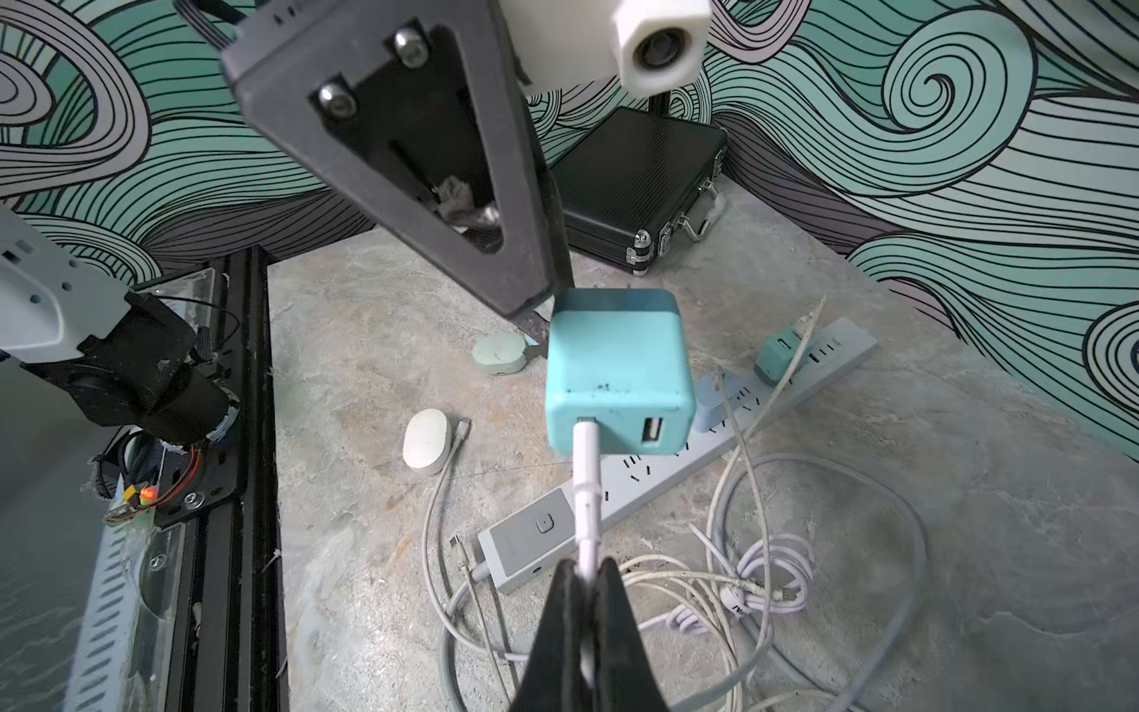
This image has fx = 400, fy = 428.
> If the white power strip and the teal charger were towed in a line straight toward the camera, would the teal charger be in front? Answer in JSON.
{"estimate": "yes"}
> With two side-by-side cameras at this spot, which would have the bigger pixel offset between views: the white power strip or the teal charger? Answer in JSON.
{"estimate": "the teal charger"}
